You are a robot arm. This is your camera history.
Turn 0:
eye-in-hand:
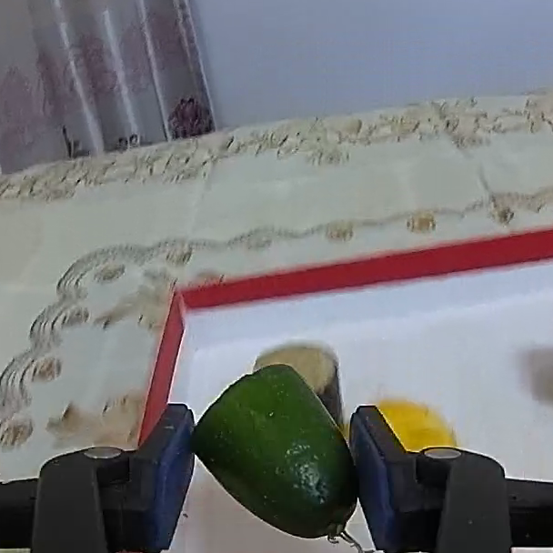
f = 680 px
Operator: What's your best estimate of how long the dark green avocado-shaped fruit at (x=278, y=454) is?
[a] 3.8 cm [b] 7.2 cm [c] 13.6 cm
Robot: a
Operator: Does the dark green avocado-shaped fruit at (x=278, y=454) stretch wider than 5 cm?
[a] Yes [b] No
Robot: b
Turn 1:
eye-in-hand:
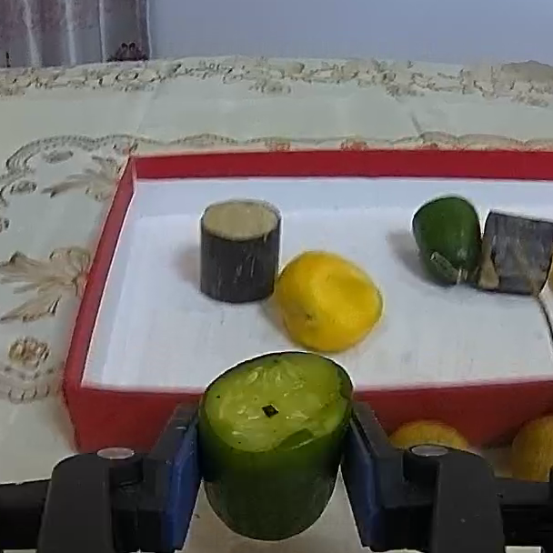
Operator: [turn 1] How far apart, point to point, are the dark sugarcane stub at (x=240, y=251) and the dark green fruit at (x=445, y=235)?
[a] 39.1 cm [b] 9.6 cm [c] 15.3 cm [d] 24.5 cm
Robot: b
